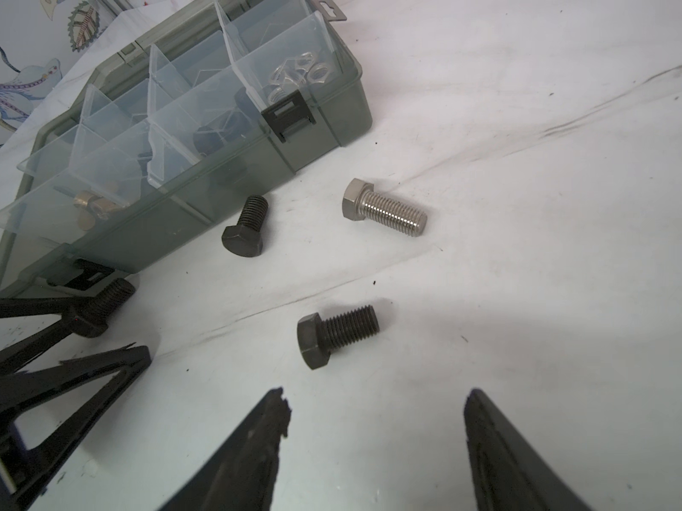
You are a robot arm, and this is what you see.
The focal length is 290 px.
Input: If a horizontal line swept up the image from its bottom edge, which would it touch first, the silver screw near (385, 208) or the box latch?
Output: the silver screw
Input: Would telling the robot to swing its gripper rightward in the camera frame send it toward it or away from it, with respect to the box latch?
Output: away from it
